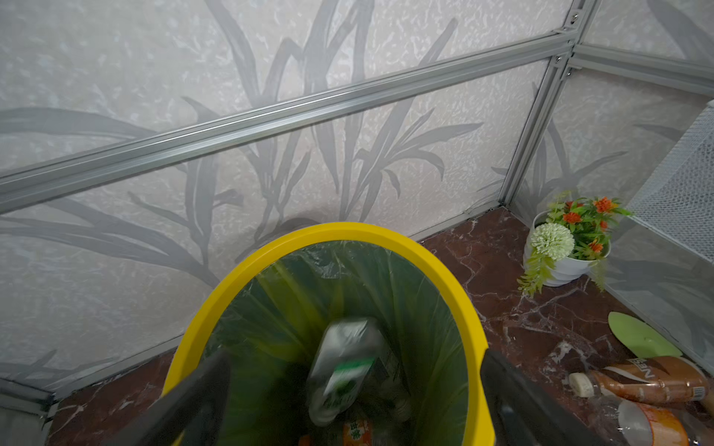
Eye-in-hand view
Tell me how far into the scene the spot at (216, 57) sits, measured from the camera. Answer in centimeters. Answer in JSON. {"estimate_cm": 31.4}
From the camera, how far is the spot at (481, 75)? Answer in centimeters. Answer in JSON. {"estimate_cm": 48.4}
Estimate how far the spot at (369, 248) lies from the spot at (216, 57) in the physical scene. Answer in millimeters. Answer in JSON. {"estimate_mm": 295}
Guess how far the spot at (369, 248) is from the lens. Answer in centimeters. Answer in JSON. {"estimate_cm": 30.5}
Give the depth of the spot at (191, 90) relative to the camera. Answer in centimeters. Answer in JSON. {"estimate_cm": 32.3}
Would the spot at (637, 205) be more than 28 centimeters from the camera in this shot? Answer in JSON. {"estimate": true}
